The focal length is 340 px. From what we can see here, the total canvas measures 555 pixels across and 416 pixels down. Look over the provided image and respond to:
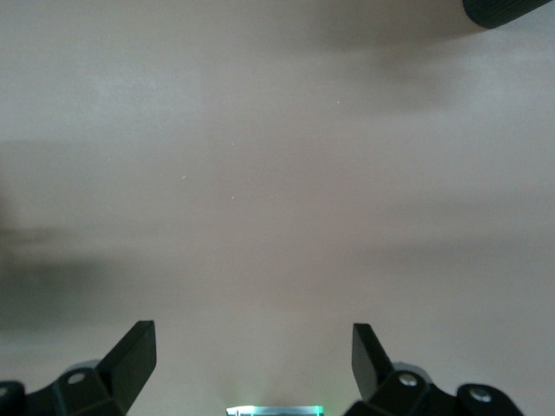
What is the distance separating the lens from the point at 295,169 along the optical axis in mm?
562

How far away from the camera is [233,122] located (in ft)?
1.801

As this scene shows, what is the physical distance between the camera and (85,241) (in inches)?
23.94

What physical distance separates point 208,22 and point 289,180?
27.8 centimetres

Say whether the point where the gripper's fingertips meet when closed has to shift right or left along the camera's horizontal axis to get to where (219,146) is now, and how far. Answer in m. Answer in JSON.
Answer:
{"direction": "left", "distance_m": 0.089}

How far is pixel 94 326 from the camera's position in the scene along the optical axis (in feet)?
2.125

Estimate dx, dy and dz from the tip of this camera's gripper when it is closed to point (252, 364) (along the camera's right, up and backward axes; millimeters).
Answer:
(-42, -243, -488)

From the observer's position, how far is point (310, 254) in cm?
59.5

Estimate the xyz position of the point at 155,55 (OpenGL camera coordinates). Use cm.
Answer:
(-19.7, 24.5, -53.0)

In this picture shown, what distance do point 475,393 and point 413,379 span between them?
1.7 cm

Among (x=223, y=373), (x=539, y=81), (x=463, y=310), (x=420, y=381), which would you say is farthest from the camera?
(x=223, y=373)

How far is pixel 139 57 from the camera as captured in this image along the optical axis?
53.2 centimetres

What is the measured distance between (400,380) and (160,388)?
705 mm

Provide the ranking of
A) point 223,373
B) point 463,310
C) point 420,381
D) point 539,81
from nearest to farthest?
point 420,381 → point 539,81 → point 463,310 → point 223,373

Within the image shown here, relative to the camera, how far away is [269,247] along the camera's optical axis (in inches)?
23.44

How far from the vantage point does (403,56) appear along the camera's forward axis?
1.693ft

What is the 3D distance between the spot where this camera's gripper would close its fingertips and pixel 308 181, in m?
0.420

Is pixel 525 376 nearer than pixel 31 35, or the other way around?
pixel 31 35

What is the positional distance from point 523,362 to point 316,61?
66.5 centimetres

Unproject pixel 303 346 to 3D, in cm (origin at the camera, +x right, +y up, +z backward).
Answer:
(4.5, -26.1, -63.8)

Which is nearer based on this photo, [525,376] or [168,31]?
[168,31]

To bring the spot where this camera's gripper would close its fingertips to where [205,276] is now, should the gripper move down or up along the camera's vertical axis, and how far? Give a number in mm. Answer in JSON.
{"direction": "down", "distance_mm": 64}

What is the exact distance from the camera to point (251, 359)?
25.55 inches

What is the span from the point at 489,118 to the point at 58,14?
701 mm

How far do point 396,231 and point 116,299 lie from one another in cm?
53.1

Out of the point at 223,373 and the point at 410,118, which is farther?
the point at 223,373

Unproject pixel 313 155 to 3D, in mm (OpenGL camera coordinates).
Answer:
(56, 89, -556)
